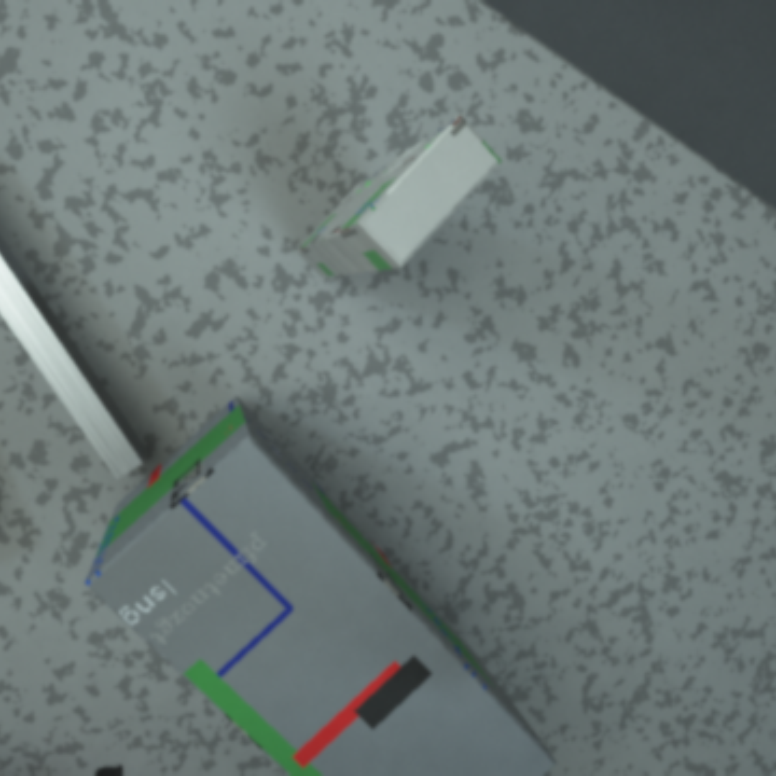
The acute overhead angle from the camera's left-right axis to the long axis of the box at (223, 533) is 49 degrees.
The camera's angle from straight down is 16 degrees.
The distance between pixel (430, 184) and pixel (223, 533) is 9 centimetres.
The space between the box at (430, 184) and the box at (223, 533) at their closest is 5 centimetres.
